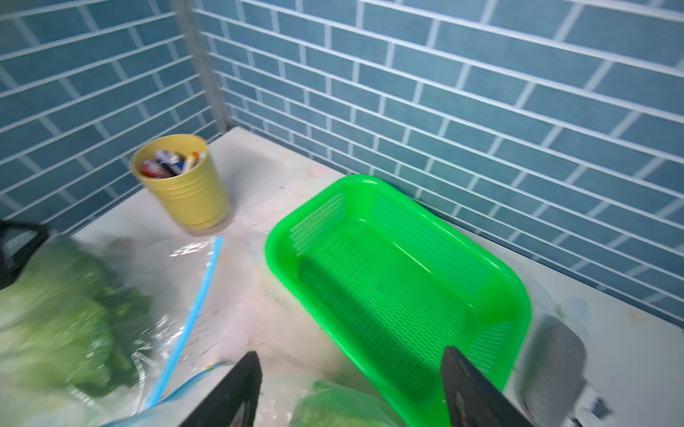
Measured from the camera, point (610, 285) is 45.9 cm away.
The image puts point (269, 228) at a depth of 52.9 cm.
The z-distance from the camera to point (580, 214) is 41.3 cm.
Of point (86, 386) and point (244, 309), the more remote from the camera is point (244, 309).
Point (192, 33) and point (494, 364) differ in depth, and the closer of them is point (494, 364).
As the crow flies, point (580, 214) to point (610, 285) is 17.0 cm.
